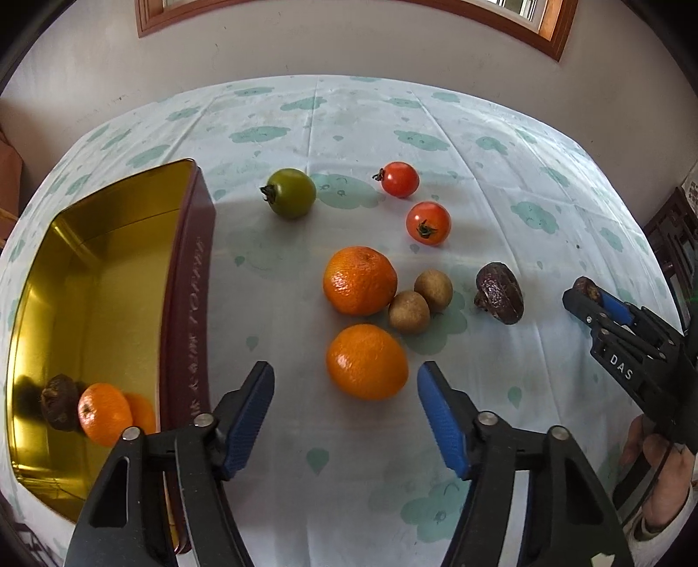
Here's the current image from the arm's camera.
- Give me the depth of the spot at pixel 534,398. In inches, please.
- 5.4 in.
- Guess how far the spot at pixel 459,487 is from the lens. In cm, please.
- 11.2 cm.
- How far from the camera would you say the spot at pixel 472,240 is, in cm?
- 19.6 cm.
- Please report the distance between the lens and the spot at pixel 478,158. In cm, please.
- 26.6 cm.
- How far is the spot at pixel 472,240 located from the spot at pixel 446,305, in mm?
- 80 mm.
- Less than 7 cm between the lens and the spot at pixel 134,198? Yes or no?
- No.
